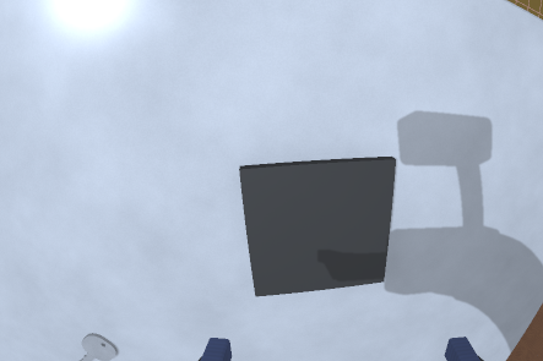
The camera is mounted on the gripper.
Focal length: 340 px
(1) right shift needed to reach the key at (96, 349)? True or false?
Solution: false
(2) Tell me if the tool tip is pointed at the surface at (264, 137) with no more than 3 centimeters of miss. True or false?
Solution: false
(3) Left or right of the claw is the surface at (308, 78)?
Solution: left
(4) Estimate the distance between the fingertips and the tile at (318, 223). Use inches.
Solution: around 3.7 inches
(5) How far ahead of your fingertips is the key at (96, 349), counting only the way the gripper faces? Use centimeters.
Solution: around 8.7 centimeters
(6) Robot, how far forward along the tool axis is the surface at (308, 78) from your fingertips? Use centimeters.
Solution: around 8.6 centimeters
